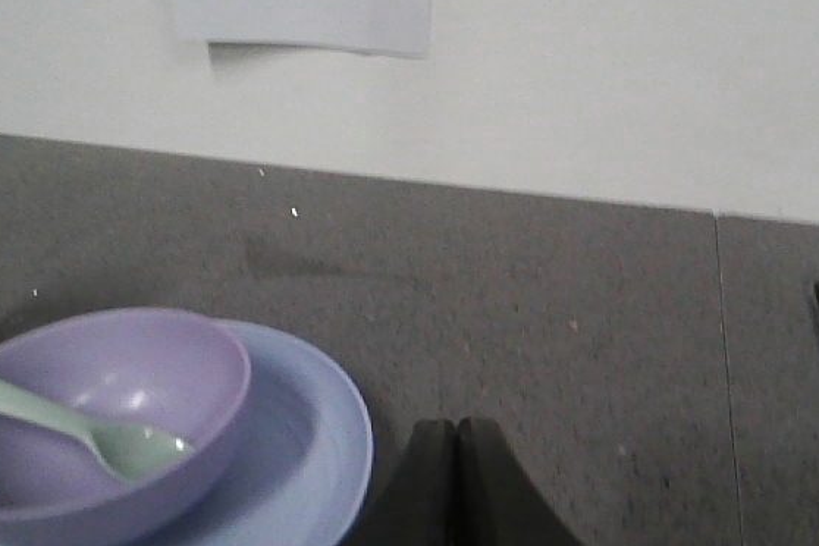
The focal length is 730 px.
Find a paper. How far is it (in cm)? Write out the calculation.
Pixel: (366, 6)
Opposite edges: (173, 8), (429, 8)
Apparent size = 429 − 173 = 256 px
Actual size ≈ 20.6 cm
Distance from the camera = focal length × actual size ÷ apparent size = 730 × 20.6 ÷ 256 = 58.7 cm
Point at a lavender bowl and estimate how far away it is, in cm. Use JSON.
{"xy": [168, 369], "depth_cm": 37.1}
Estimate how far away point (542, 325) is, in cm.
45.5
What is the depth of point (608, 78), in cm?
55.2
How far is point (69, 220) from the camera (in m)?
0.574
